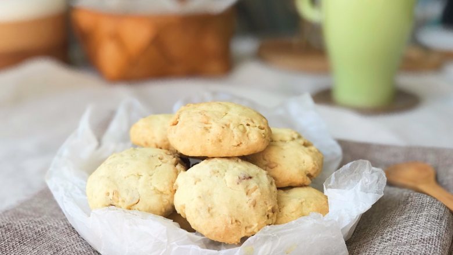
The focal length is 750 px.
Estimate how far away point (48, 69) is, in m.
0.827
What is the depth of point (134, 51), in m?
0.828
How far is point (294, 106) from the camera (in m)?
0.623
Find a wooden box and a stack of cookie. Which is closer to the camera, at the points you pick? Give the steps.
Wooden box: at (154, 43), depth: about 82.7 cm
Stack of cookie: at (222, 177), depth: about 47.6 cm
Comparison: 47.6 < 82.7
Closer to the camera: stack of cookie
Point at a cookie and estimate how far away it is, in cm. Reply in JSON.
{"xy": [226, 198], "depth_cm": 46.7}
